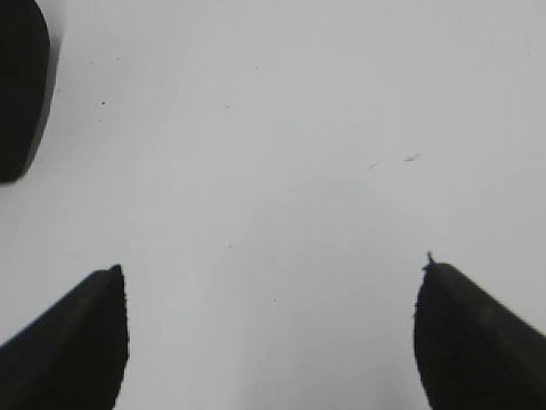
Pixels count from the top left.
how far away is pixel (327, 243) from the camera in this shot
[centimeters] 35.6 centimeters
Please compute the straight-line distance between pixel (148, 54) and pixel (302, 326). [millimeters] 263 millimeters
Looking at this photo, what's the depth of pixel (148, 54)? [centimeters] 46.0 centimeters
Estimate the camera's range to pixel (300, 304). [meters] 0.335 meters
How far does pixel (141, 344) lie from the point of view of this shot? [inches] 12.9 inches
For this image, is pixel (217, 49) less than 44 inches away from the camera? yep
